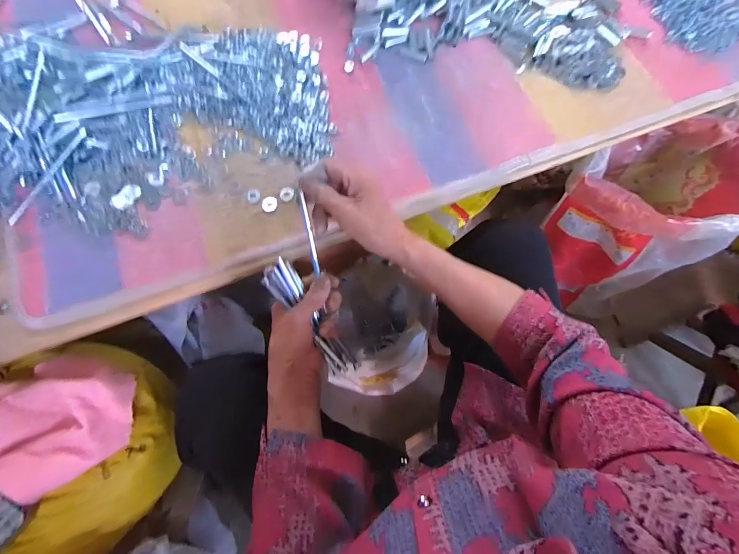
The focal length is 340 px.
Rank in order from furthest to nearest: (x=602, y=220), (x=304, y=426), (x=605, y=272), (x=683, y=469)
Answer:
1. (x=605, y=272)
2. (x=602, y=220)
3. (x=304, y=426)
4. (x=683, y=469)

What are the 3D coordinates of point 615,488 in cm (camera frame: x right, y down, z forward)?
(13.0, 11.2, 18.0)

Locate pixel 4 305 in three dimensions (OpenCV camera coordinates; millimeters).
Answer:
(-419, 32, 391)

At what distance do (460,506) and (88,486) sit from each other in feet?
1.36

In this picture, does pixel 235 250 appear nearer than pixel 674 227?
Yes

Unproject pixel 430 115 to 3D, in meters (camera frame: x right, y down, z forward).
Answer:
(0.089, -0.238, 0.502)

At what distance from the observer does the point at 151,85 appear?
491mm

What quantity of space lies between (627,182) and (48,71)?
1110mm

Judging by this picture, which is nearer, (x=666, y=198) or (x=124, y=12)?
(x=124, y=12)

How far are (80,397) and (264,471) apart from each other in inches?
8.98

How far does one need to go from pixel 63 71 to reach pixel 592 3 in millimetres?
805

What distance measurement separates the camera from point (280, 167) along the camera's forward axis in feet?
1.51

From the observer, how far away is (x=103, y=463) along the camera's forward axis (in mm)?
406

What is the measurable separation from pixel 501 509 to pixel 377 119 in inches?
19.11

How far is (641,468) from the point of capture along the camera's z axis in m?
0.20

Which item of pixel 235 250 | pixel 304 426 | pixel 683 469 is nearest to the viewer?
pixel 683 469

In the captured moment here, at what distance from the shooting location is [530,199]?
917 millimetres

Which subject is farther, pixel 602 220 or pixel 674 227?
pixel 602 220

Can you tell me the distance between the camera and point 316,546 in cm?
33.8

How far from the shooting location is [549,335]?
1.101 ft

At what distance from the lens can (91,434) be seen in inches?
15.44

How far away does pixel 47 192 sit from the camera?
44.3 centimetres

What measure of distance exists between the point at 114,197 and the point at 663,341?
1222 mm
